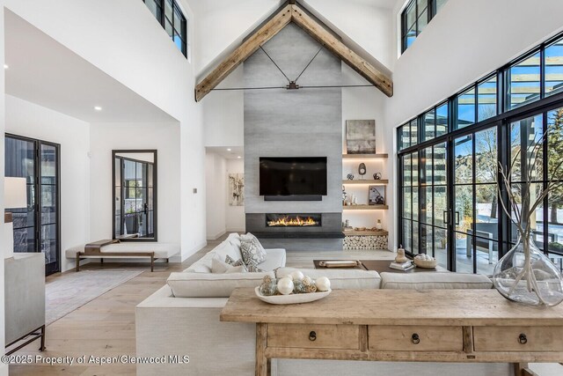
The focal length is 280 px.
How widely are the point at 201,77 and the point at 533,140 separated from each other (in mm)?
6035

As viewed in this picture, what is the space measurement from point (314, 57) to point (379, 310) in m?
6.18

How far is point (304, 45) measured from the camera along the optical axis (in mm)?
6500

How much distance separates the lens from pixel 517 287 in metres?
1.53

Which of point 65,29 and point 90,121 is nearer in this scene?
point 65,29

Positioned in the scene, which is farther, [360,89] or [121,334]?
[360,89]

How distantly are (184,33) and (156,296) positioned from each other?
5.73 meters

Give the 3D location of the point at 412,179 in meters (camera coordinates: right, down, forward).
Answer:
(2.54, -0.17, 5.54)

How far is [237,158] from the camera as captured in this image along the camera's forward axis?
906 cm

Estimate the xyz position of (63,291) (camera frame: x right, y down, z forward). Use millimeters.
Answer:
(-2967, 1415, 3879)

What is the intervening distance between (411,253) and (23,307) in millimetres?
5708

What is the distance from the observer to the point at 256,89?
6.47m

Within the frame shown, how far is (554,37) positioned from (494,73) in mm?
768

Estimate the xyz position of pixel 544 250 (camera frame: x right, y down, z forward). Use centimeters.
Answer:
(238, 56, 257)

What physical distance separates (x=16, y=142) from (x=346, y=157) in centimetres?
588

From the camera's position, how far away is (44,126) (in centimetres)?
441

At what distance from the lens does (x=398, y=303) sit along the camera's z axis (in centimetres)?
152

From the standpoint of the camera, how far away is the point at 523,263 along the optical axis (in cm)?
154

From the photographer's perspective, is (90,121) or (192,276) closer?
(192,276)

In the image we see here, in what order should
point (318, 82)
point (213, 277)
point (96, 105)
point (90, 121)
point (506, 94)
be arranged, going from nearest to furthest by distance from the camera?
point (213, 277), point (506, 94), point (96, 105), point (90, 121), point (318, 82)

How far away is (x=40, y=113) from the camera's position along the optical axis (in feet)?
14.2

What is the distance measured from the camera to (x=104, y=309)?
10.8 feet

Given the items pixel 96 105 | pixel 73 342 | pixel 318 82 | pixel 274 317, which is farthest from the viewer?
pixel 318 82
